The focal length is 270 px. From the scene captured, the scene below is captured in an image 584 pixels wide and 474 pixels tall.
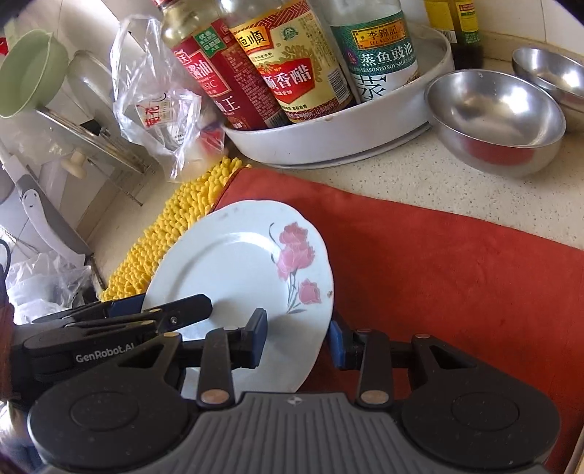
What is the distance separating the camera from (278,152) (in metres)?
0.236

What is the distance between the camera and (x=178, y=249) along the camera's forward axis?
0.211 metres

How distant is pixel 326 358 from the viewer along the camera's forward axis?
14.5 cm

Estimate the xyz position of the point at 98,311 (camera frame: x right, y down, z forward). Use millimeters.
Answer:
(-170, 50, 188)

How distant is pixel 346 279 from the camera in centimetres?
17.6

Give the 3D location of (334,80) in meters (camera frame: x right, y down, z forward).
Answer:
(0.031, -0.134, 0.179)

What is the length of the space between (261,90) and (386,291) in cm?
19.2

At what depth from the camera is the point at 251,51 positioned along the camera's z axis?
0.156 m

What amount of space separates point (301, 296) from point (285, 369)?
3.9cm

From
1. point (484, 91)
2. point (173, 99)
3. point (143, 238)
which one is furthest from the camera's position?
point (143, 238)

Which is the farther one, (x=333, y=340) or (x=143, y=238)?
(x=143, y=238)

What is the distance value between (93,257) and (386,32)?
0.563m

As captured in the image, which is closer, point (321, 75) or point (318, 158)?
point (321, 75)

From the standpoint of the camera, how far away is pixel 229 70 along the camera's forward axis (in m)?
0.182

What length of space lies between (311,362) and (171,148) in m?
0.226

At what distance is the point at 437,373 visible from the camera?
0.062 metres

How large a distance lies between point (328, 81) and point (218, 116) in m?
0.129

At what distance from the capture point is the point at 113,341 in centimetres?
11.1

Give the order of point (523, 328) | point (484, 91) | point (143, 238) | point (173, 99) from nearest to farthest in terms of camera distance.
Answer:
point (523, 328) < point (484, 91) < point (173, 99) < point (143, 238)

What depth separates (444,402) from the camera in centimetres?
5.1

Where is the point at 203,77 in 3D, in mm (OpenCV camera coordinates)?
(-77, -149, 186)

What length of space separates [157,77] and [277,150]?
149mm
